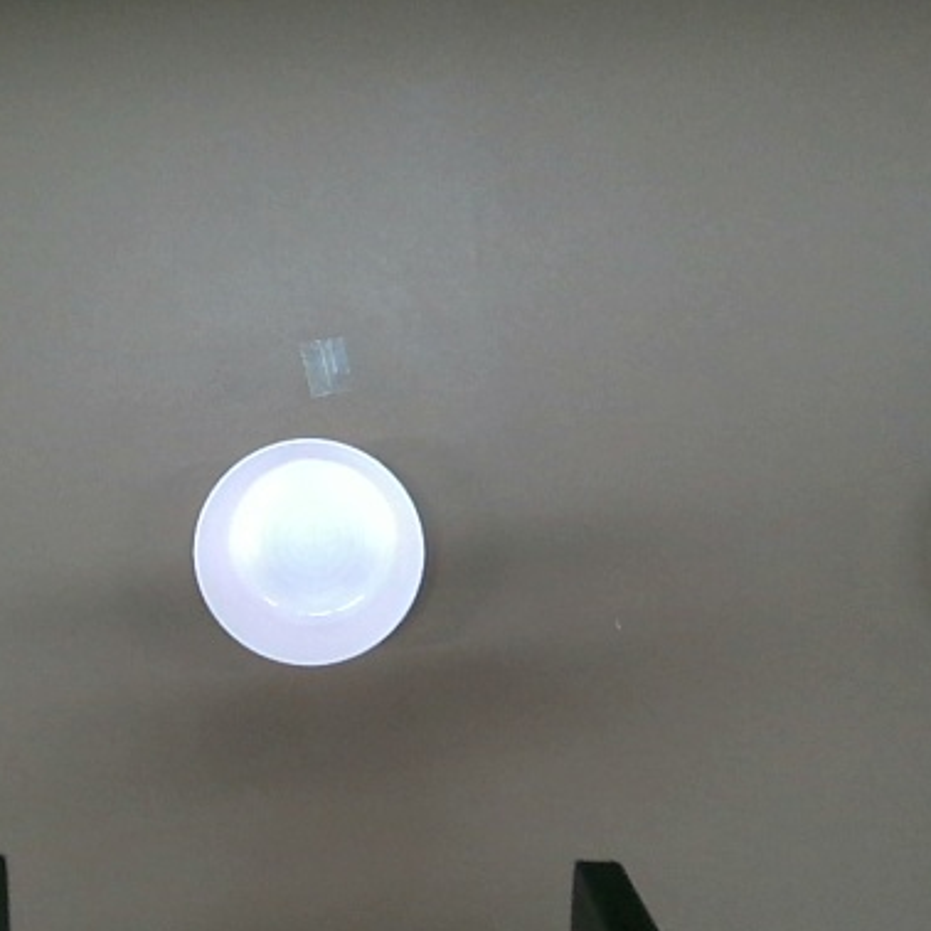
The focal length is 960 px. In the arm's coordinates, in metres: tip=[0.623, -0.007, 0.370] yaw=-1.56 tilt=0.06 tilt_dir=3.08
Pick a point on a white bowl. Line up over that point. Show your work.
White bowl: pixel (306, 533)
Spot straight below the gripper: (339, 533)
Gap right in the picture ≈ -0.018 m
Gap up in the picture ≈ 0.000 m
Picture right, in the arm's axes = (cos(yaw), sin(yaw)) = (cos(-1.56), sin(-1.56)) = (0.011, -1.000)
Picture up, in the arm's axes = (-sin(yaw), cos(yaw)) = (1.000, 0.011)
Move = gap right * picture right + gap up * picture up = -0.018 * (0.011, -1.000) + 0.000 * (1.000, 0.011) = (0.000, 0.018) m
New position = tip + move = (0.623, -0.007) + (0.000, 0.018) = (0.623, 0.011) m
Length of the move = sqrt(0.000^2 + 0.018^2) = 0.018 m
Lined up already (within 0.02 m)? 0.018 < 0.02, so yes
